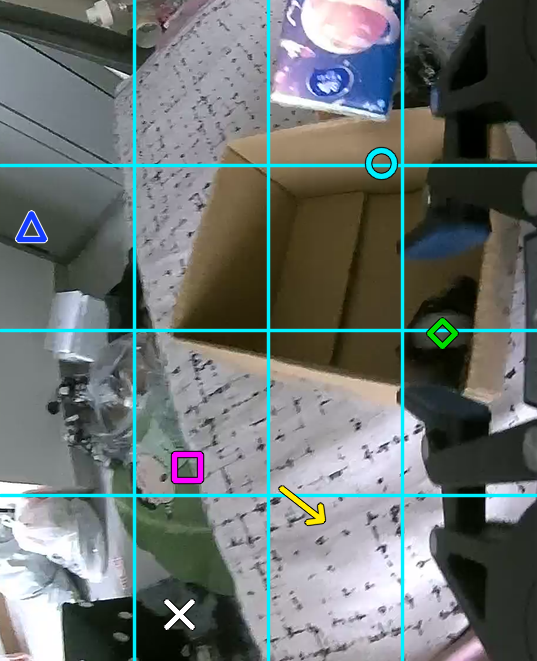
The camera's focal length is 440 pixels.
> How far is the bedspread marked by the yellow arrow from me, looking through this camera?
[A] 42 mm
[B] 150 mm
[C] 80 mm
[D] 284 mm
D
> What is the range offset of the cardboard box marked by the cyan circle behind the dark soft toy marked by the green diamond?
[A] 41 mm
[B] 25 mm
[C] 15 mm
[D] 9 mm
A
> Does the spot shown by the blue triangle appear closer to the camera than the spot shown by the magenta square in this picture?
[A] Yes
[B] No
B
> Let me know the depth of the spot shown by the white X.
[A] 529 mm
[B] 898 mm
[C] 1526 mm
B
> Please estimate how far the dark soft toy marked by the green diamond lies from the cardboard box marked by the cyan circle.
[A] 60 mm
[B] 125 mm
B
